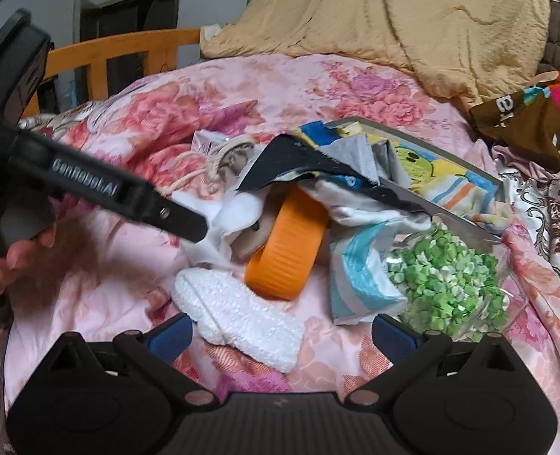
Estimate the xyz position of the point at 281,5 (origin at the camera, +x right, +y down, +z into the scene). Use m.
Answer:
(0.004, -0.940, 0.917)

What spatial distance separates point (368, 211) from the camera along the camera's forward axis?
19.6cm

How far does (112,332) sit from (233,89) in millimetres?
543

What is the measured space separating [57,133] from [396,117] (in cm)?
75.8

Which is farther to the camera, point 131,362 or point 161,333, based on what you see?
point 161,333

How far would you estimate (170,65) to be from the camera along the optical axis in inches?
27.36

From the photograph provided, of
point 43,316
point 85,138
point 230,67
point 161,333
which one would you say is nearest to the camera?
point 161,333

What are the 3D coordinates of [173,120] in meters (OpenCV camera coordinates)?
(-0.146, -0.151, 0.353)

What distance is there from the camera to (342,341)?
0.694ft

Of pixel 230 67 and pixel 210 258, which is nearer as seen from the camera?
pixel 210 258

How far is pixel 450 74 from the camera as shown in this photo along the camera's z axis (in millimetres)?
615

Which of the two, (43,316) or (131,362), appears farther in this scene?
(43,316)

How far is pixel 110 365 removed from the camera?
74 mm

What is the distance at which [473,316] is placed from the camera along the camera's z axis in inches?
7.41

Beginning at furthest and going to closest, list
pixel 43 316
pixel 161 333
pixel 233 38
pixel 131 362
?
pixel 233 38
pixel 43 316
pixel 161 333
pixel 131 362

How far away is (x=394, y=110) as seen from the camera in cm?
68.0

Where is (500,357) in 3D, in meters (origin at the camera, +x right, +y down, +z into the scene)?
(0.071, 0.040, 0.062)

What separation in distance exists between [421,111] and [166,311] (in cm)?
78.2

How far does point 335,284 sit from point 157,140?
11.38 inches

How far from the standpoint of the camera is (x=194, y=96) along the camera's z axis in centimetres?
46.0

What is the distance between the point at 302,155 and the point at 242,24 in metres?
1.02

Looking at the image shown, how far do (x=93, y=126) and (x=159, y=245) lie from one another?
0.917 ft

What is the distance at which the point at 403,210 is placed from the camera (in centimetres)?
20.9
